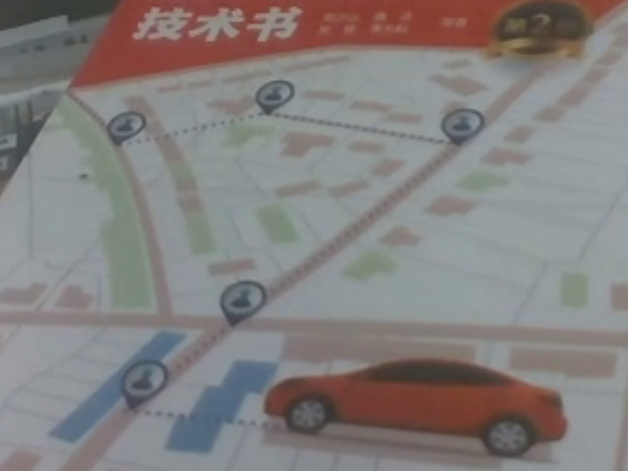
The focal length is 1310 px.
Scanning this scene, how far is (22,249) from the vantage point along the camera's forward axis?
1.074 ft

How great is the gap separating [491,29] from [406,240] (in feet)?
0.266

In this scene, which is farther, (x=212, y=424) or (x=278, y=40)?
(x=278, y=40)

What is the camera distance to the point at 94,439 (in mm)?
278

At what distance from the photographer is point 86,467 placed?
27.3cm

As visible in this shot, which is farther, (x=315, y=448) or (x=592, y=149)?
(x=592, y=149)

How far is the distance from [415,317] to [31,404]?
86 mm

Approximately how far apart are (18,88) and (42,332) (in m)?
0.127

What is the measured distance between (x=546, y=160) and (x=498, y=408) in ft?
0.245

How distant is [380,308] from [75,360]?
0.069 m

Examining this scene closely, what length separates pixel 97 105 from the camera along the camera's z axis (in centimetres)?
36.7

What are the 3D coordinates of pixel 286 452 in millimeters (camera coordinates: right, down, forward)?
(-6, 43, 268)

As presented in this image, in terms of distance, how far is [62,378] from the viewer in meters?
0.293

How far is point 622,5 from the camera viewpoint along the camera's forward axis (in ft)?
1.166

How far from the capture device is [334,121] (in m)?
0.342

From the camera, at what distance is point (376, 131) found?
0.336 m

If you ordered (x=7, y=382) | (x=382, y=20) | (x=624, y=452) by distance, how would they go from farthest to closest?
(x=382, y=20) > (x=7, y=382) > (x=624, y=452)

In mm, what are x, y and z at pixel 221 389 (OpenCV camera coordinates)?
(-20, 33, 282)

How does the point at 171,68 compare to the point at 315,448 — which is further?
the point at 171,68

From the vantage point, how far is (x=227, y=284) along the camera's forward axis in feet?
1.002

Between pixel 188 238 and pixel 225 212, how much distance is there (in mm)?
12

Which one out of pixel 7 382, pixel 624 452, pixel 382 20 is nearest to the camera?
pixel 624 452

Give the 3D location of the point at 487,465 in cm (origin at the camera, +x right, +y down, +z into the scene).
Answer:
(3.3, 4.4, 25.8)
